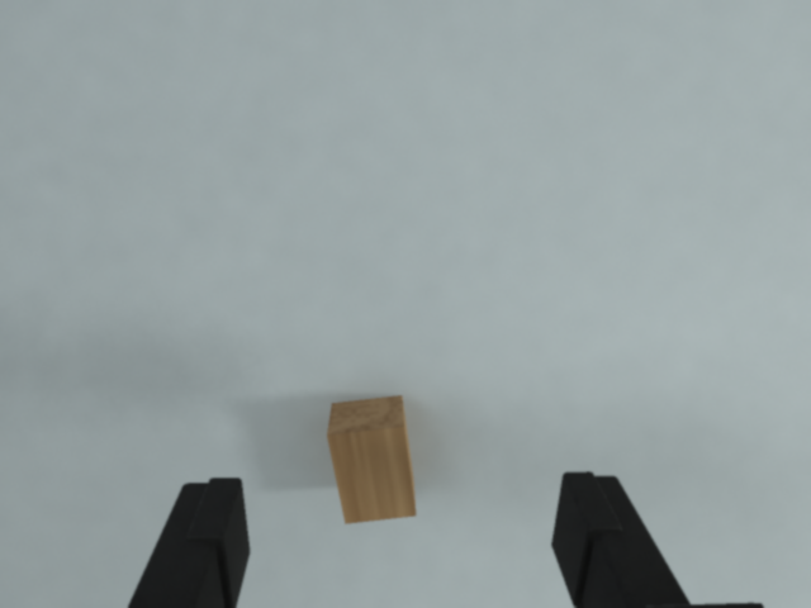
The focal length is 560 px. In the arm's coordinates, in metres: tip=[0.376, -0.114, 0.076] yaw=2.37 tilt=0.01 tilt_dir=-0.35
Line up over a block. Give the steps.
Block: pixel (371, 459)
Where the gripper would land: (398, 384)
Error right in the picture ≈ -0.009 m
Error up in the picture ≈ -0.019 m
Picture right, in the arm's axes = (cos(yaw), sin(yaw)) = (cos(2.37), sin(2.37)) = (-0.717, 0.697)
Picture up, in the arm's axes = (-sin(yaw), cos(yaw)) = (-0.697, -0.717)
Move = error right · picture right + error up · picture up = -0.009 · (-0.717, 0.697) + (-0.019) · (-0.697, -0.717) = (0.020, 0.007) m
Target = tip + move = (0.376, -0.114) + (0.020, 0.007) = (0.396, -0.107) m
Distance to move = √(0.020² + 0.007²) = 0.021 m
Lined up already (within 0.02 m)? 0.021 ≥ 0.02, so no
